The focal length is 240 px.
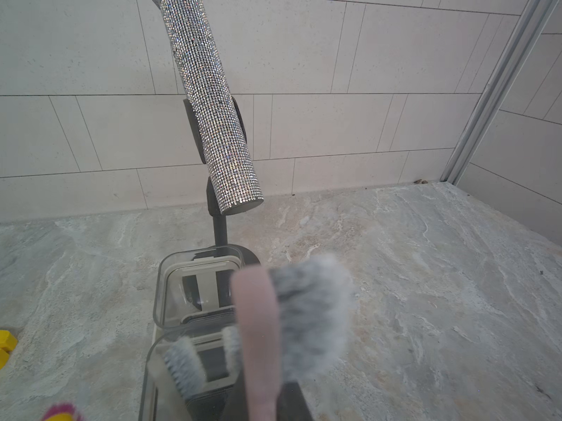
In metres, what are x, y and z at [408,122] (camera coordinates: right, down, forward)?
(0.286, -0.184, 0.561)

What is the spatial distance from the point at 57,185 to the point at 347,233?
53.4cm

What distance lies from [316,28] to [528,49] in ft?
1.47

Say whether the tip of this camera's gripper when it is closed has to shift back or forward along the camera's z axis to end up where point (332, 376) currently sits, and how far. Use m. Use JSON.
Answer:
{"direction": "forward", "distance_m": 0.150}

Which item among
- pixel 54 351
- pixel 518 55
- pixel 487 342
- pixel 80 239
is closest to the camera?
pixel 54 351

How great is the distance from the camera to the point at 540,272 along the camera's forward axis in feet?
1.29

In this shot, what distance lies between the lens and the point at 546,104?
0.50 metres

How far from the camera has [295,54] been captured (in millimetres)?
422

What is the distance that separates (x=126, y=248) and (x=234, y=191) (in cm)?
28.6

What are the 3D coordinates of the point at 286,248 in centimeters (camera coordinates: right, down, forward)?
(0.7, 6.1, 39.0)

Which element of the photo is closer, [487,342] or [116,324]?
[116,324]

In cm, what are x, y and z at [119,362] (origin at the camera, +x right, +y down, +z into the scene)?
(-17.0, 15.0, 23.2)

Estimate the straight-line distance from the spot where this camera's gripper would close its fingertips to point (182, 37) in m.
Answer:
0.23

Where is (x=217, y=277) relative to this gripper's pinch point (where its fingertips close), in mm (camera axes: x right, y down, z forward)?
(-62, 13, 151)

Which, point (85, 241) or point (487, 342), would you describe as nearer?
point (487, 342)

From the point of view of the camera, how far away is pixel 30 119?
0.35 m

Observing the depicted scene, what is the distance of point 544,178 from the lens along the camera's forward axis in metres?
0.51

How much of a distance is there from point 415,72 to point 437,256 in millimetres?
348

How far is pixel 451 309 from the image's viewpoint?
0.32 meters

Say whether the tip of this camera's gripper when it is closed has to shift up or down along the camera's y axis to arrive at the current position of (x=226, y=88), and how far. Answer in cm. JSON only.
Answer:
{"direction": "up", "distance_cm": 14.9}

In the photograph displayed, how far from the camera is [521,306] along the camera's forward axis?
0.34 metres

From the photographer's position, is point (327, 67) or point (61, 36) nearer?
point (61, 36)

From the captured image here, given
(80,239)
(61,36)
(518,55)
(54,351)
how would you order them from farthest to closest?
(518,55), (80,239), (61,36), (54,351)

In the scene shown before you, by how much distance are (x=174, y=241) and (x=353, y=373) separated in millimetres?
311

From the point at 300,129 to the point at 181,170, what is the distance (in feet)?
0.83

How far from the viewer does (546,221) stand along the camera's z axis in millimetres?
513

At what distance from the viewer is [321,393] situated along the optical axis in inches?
9.02
